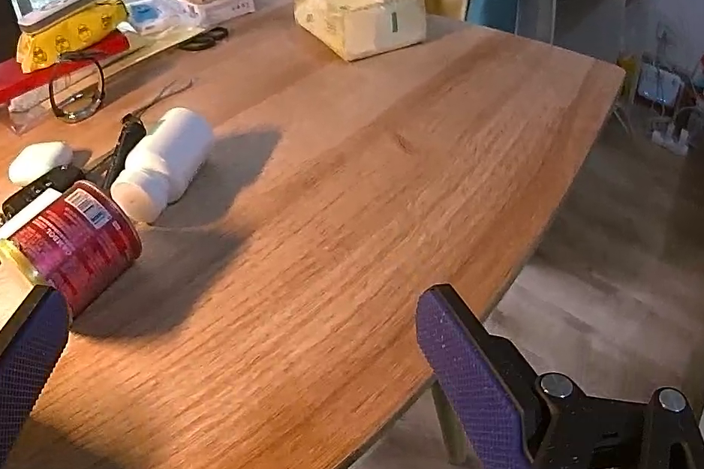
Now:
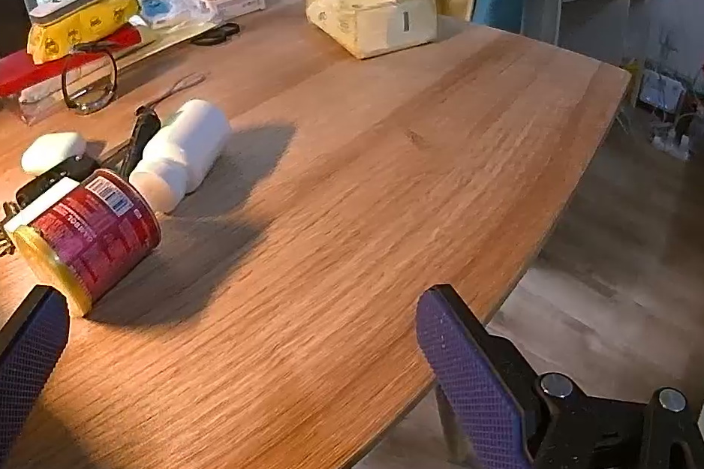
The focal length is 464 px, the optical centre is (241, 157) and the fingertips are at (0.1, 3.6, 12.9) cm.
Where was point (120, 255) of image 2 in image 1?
[100, 267]
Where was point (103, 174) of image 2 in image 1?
[82, 186]
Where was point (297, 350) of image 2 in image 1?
[277, 362]
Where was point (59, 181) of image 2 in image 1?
[43, 192]
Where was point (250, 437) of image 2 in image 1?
[230, 450]
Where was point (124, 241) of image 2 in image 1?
[104, 253]
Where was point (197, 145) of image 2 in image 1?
[179, 154]
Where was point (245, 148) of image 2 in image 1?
[229, 155]
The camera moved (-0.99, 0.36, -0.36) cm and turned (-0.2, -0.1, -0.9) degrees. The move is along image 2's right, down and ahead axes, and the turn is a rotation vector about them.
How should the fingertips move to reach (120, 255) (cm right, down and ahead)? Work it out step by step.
Same point in image 1: (100, 267)
Lens distortion: too large to triangulate
Depth by eye ≈ 22.6 cm
Right of the camera ≈ -6.2 cm
Down from the camera ≈ 5.0 cm
From the fingertips = (right, down, depth) - fingertips = (-6.2, 5.0, 22.6) - (0.1, 3.6, 12.9) = (-6.3, 1.4, 9.7) cm
Would closing now pinch that exact spot? no
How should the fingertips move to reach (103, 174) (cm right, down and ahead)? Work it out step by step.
Same point in image 1: (82, 186)
Lens distortion: too large to triangulate
Depth by eye ≈ 24.2 cm
Right of the camera ≈ -7.5 cm
Down from the camera ≈ 0.9 cm
From the fingertips = (right, down, depth) - fingertips = (-7.5, 0.9, 24.2) - (0.1, 3.6, 12.9) = (-7.6, -2.7, 11.3) cm
Would closing now pinch that exact spot? no
